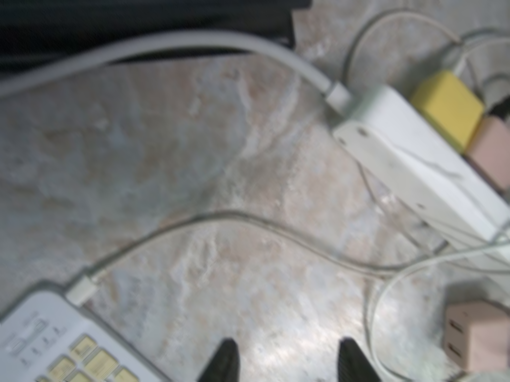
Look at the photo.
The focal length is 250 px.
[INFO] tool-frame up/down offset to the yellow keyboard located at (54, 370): down by 6.6 centimetres
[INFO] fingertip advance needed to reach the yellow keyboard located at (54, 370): 3.4 centimetres
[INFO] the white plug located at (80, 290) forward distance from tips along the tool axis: 5.4 centimetres
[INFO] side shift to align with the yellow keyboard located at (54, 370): left by 14.5 centimetres
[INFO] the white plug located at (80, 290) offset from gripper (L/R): left by 12.7 centimetres
